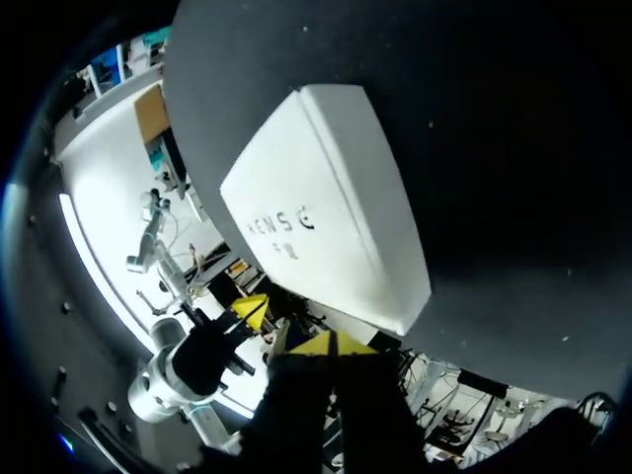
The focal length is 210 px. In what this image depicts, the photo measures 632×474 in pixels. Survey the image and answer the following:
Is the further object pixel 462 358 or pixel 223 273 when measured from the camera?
pixel 223 273

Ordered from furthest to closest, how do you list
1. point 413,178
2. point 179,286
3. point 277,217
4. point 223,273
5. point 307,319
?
1. point 307,319
2. point 223,273
3. point 179,286
4. point 277,217
5. point 413,178

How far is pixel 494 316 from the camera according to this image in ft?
0.329

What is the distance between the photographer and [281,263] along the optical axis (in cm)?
19.6

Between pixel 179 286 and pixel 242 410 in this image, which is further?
pixel 242 410

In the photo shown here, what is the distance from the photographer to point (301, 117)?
71 millimetres

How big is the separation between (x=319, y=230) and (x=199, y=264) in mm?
1944

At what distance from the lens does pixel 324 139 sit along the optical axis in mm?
74

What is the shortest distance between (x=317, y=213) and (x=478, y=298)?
0.369 feet

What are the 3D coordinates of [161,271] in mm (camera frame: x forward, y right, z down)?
(1157, -1252, 131)

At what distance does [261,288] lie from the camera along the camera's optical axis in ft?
9.103

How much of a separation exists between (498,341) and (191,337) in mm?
321

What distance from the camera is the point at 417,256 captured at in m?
0.114

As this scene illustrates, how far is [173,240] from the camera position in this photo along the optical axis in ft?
7.799

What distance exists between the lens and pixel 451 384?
5.143ft

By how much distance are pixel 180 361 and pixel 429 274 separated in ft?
0.870

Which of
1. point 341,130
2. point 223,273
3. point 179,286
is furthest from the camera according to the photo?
point 223,273

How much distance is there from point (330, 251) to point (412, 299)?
5.7cm

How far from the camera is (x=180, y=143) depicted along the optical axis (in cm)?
45.9

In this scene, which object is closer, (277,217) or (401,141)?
(401,141)

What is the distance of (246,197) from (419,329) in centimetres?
19.8

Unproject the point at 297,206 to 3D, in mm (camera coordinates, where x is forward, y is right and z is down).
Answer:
(115, -18, -27)

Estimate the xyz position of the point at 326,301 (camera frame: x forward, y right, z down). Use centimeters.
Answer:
(17.3, -0.3, 4.1)
